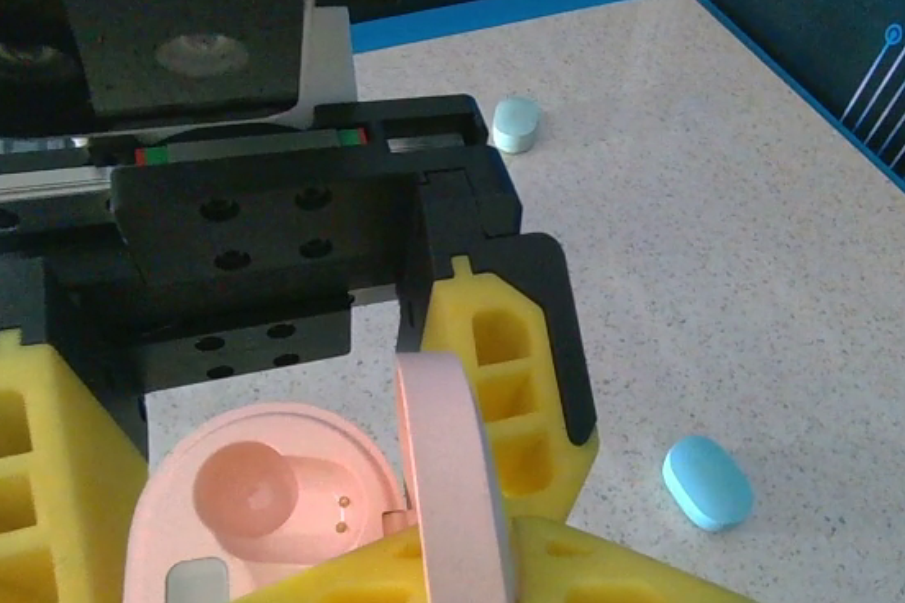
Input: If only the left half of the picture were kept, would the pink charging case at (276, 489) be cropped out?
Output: no
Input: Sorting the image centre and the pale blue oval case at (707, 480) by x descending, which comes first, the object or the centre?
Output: the object
